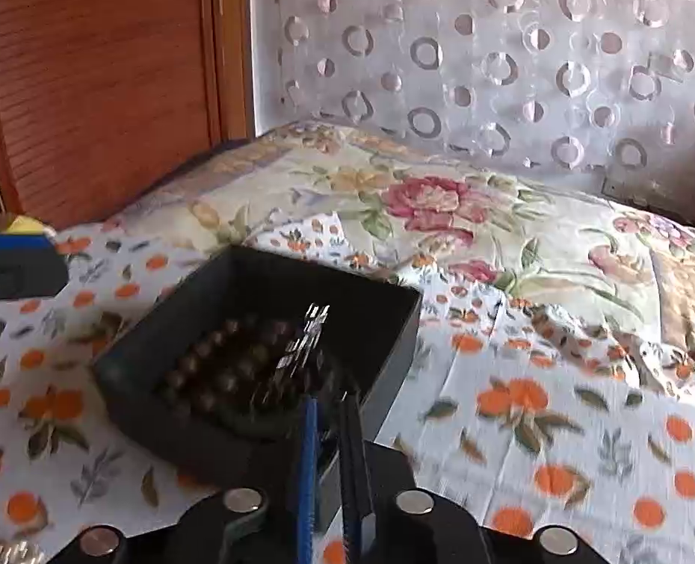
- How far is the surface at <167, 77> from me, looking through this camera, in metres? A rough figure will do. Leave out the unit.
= 1.08
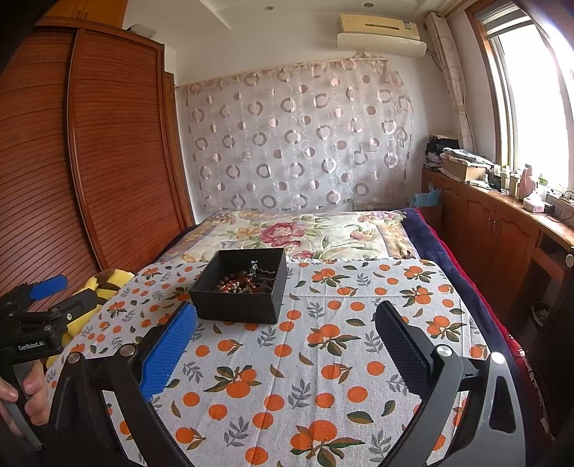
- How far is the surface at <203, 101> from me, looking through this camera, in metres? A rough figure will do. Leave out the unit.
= 1.87
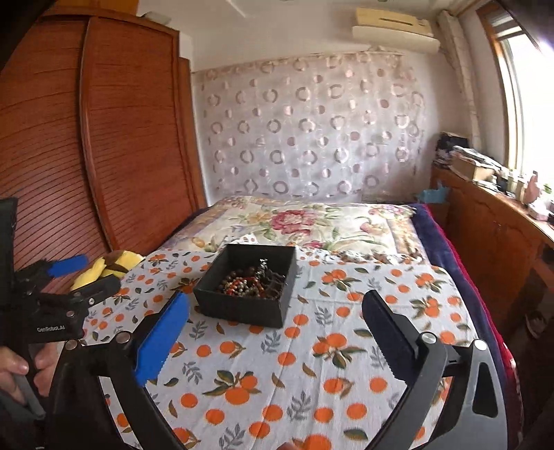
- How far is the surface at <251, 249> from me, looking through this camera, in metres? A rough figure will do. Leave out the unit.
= 0.37
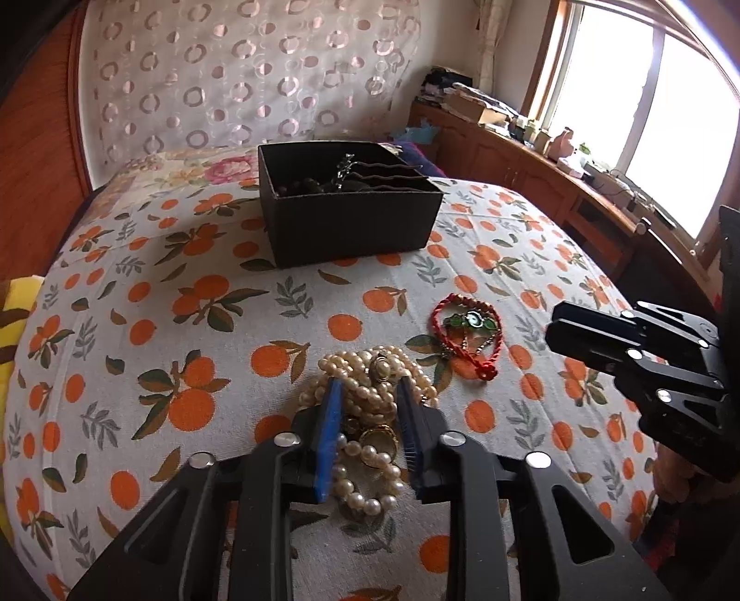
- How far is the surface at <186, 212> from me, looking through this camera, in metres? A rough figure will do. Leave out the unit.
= 0.23
